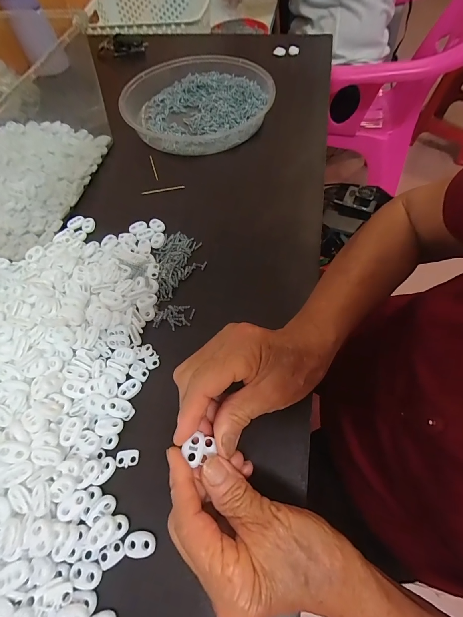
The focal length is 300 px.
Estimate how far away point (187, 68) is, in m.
0.452
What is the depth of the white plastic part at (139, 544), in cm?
21.9
